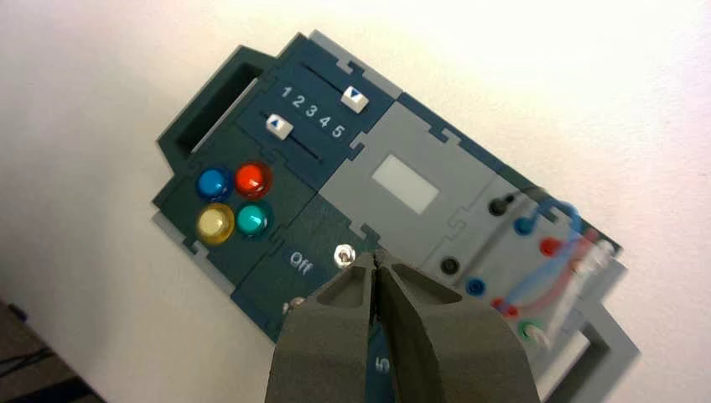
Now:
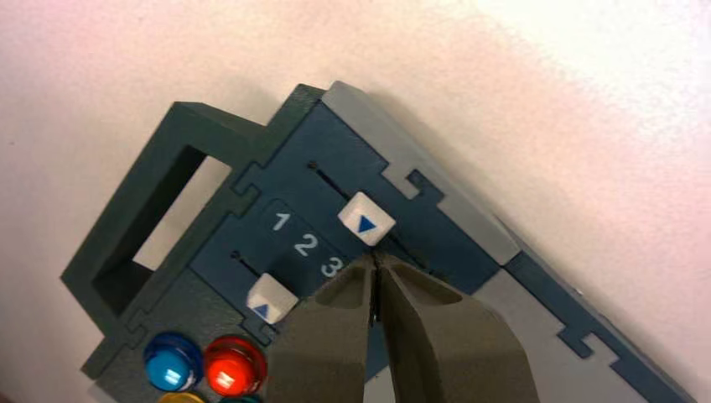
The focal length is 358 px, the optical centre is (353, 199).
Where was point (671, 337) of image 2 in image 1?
hidden
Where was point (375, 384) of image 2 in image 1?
[336, 178]
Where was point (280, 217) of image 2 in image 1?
[286, 89]
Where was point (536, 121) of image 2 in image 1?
[428, 85]
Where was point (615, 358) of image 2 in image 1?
[461, 141]
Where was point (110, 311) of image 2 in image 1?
[182, 157]
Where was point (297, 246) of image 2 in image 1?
[294, 102]
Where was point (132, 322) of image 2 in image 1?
[194, 162]
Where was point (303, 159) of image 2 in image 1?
[299, 62]
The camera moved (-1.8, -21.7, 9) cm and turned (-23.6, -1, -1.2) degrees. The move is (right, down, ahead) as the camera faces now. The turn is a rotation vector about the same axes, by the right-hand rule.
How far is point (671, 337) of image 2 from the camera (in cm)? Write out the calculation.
In image 1: hidden, so can't triangulate
Depth ~ 22.5 cm
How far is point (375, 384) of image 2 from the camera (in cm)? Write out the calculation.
In image 1: (336, 178)
Lens distortion: small
With the camera's turn undone = (336, 178) rotated by (23.6, 1, 1.2) degrees = (343, 17)
Shift in y = 17 - 384 = -367 px
Pixels from centre = 17 - 199 = -182 px
Depth = (focal length * move down - pixels from centre * move ahead) / shift = (358 * (-21.7) - (-182) * 9) / (-367) = (-7768.6 - (-1638)) / (-367) = -6130.6 / (-367) = 16.7 cm
